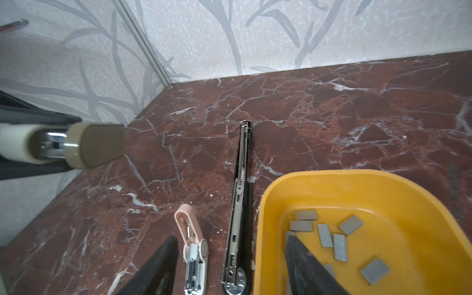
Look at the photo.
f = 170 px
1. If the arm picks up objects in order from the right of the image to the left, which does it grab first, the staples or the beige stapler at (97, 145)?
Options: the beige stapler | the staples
the staples
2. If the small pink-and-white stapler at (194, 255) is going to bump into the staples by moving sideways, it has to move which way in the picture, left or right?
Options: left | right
right
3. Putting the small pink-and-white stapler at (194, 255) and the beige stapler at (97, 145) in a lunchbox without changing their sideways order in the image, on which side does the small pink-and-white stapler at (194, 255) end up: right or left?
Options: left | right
right
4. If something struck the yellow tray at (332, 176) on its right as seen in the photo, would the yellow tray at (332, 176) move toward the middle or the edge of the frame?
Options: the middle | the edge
the middle
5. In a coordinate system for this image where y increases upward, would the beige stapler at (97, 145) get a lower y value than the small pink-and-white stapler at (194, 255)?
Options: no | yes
no
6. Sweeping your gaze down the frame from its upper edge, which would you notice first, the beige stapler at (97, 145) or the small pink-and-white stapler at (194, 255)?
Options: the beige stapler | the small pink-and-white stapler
the beige stapler
